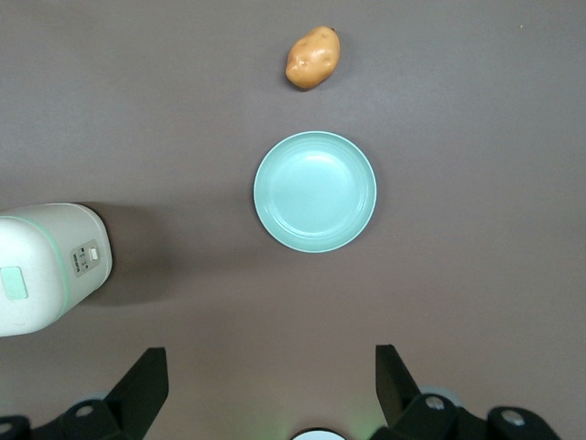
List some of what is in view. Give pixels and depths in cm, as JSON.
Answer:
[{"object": "potato", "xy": [313, 58], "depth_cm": 50.1}, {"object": "cooker", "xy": [46, 266], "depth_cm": 45.5}, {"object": "pale green plate", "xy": [313, 190], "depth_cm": 58.5}]

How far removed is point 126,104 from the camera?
1.874 feet

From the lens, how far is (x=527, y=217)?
597 mm

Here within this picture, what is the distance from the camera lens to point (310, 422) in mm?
695

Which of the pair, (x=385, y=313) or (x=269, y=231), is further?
(x=385, y=313)

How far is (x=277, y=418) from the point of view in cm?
69.5

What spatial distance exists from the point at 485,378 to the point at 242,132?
2.091 ft

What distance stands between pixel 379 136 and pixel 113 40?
1.474 ft

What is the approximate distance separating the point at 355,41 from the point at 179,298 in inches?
20.77

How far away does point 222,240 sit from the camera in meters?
0.617

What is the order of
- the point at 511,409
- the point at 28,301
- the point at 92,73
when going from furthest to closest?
the point at 92,73 > the point at 28,301 > the point at 511,409

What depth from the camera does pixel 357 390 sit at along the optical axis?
676mm

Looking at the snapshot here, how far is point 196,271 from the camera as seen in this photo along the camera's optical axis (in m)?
0.631

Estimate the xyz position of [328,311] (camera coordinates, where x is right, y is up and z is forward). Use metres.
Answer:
(0.057, -0.165, 0.642)

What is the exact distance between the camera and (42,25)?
548 mm

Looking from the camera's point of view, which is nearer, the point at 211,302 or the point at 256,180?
the point at 256,180

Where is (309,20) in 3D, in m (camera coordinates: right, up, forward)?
(0.018, 0.307, 0.538)

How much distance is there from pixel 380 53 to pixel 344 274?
36.7 cm
